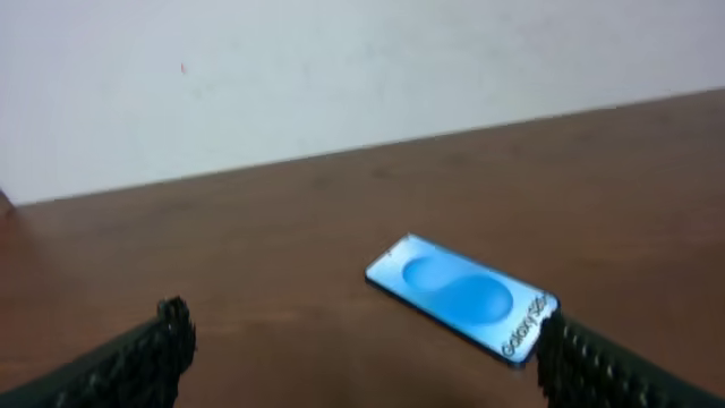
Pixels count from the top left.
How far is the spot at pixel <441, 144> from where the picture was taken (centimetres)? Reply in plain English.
The spot at pixel <441, 144> appears at a camera distance of 59.2cm.
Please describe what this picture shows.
A light blue, phone-like object with printed lettering lies on a dark brown surface in front of a pale wall, with two black ridged gripper fingers at the lower edge of the view.
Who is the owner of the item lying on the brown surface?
The photo cannot tell.
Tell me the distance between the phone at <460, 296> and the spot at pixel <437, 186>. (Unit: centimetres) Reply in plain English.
The 3D distance between the phone at <460, 296> and the spot at pixel <437, 186> comes to 20.1cm.
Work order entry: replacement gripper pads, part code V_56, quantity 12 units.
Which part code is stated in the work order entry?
The part code stated is V_56.
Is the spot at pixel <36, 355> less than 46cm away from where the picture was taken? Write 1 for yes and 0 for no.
1
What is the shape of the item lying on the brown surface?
It is a flat, elongated rectangle.
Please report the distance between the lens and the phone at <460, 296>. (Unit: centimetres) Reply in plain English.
The distance between the camera and the phone at <460, 296> comes out to 30.7cm.
